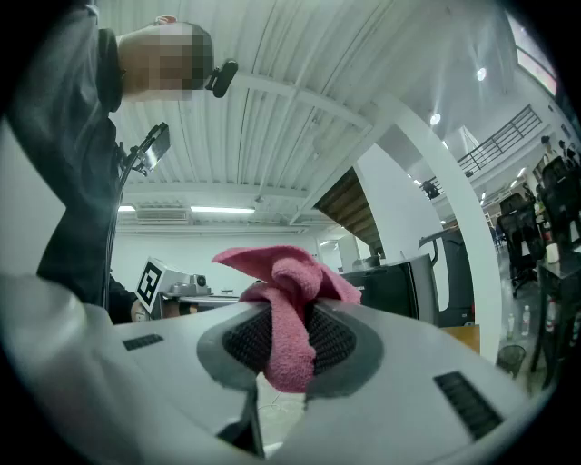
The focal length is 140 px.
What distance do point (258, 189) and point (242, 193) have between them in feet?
0.985

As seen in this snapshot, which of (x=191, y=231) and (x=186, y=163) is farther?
(x=191, y=231)

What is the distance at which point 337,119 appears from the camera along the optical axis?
1.430m

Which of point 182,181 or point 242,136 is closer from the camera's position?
point 242,136

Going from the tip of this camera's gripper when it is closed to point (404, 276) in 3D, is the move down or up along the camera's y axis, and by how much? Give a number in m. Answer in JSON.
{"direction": "down", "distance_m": 0.112}

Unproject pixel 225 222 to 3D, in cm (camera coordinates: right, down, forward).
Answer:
(-169.4, -15.9, 358.4)

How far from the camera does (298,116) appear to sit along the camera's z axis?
54.68 inches

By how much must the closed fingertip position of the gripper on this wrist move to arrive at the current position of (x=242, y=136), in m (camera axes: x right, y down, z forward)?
(-0.568, -1.246, 1.432)

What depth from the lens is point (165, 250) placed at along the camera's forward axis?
2.820 meters

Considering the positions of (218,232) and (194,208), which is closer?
(194,208)

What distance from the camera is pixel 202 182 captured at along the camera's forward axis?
2.175 metres

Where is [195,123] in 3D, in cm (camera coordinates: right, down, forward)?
(-109.1, -126.0, 120.9)

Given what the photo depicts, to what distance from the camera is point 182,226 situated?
290.8 centimetres

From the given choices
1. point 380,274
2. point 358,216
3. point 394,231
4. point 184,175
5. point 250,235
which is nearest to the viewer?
point 380,274

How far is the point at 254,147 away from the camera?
173.6 centimetres

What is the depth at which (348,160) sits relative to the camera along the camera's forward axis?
70.62 inches

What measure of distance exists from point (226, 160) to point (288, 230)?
8.176 ft

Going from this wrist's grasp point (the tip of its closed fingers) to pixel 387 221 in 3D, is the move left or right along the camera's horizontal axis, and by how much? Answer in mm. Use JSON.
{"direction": "right", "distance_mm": 1297}

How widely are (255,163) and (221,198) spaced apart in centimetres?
116.8

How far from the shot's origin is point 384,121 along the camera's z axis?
115.8 cm

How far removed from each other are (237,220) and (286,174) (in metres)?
2.041

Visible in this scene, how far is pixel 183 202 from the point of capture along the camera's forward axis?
8.452 feet

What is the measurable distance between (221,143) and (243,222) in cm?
242.1

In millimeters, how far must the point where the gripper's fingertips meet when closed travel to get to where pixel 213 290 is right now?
3681

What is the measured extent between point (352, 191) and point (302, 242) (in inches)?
89.10

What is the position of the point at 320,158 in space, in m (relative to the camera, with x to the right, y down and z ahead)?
(0.533, -1.146, 2.065)

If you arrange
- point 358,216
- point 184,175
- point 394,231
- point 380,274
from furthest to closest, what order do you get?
point 358,216 > point 184,175 > point 394,231 > point 380,274
